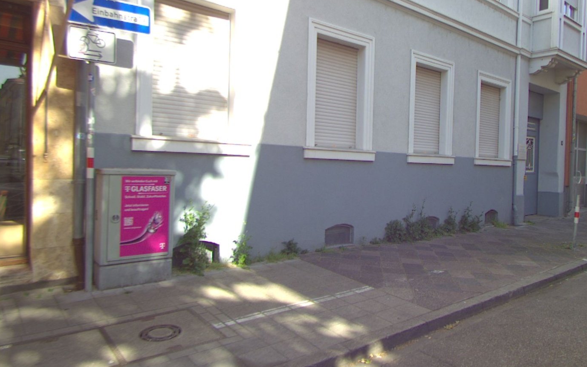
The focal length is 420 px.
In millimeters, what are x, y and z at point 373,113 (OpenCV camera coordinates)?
(1408, -1183, 7297)

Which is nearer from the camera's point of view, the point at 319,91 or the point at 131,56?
the point at 131,56

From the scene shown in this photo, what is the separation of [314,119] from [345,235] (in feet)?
6.49

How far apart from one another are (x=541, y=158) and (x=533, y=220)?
2665mm

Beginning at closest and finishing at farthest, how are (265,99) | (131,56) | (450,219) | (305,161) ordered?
(131,56)
(265,99)
(305,161)
(450,219)

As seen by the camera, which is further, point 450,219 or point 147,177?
point 450,219

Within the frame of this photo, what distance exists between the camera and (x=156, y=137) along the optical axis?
17.0ft

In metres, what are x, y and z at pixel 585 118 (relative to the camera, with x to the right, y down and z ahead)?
(10.15, -2.18, 13.81)

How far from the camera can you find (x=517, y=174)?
1032 centimetres

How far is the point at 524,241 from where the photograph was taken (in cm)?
785

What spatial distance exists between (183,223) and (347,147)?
2921 mm

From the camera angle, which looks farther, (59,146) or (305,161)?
(305,161)

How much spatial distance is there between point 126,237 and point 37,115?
1472 millimetres

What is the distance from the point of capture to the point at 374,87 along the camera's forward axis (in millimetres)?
7203

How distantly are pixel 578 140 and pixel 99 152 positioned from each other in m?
13.1

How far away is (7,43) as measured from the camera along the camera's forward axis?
456 centimetres

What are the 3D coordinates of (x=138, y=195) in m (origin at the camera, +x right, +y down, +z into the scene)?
(-1.67, 0.12, 4.79)

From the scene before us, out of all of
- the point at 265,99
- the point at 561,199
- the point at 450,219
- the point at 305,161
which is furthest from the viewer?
the point at 561,199

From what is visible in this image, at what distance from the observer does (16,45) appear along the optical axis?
458cm

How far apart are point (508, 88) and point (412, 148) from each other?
4.04m

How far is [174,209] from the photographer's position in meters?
5.02

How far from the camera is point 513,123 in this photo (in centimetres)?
1022

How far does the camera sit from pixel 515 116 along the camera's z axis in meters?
10.3
